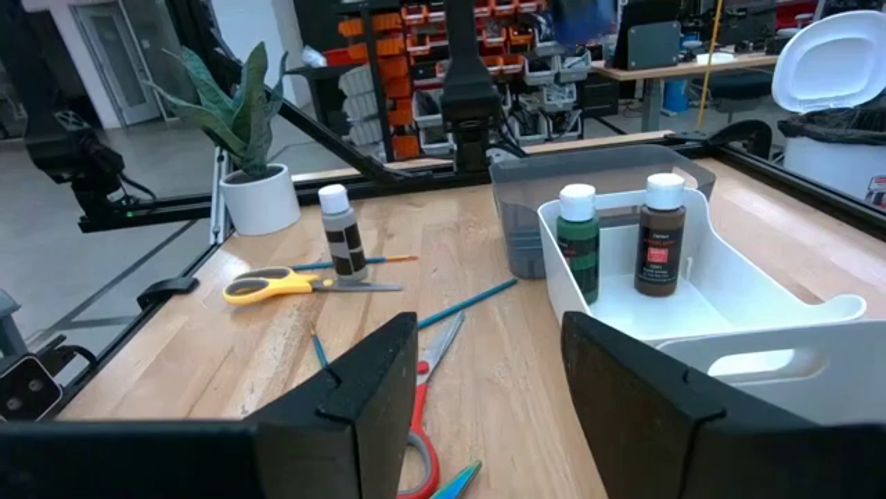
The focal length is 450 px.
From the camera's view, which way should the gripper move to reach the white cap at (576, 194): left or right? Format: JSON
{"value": "right"}
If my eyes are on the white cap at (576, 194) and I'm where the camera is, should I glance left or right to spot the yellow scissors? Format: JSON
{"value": "left"}
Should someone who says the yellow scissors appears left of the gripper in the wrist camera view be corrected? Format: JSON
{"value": "no"}
